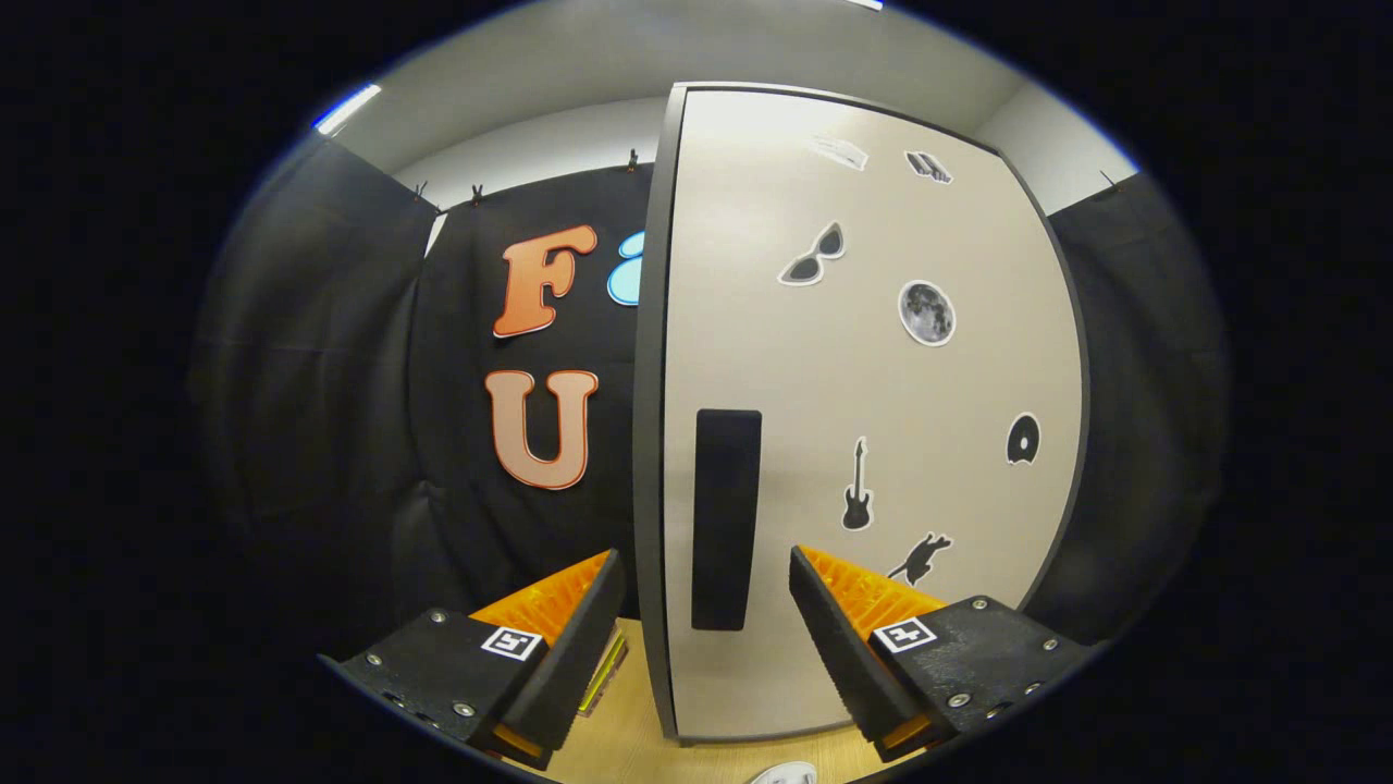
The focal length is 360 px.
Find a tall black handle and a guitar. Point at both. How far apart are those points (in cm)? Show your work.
Tall black handle: at (726, 521), depth ≈ 17.0 cm
Guitar: at (855, 494), depth ≈ 18.3 cm
Offset in the image plane ≈ 7.5 cm
Depth offset = 18.3 − 17.0 = 1.3 cm
Total distance = √(offset in the image plane² + depth offset²) = √(7.5² + 1.3²) = 7.6 cm
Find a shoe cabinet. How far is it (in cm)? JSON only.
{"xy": [871, 414], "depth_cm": 18.2}
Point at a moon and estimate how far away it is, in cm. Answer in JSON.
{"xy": [925, 313], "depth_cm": 18.1}
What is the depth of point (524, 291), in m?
0.688
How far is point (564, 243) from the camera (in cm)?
69.1
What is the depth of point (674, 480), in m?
0.180
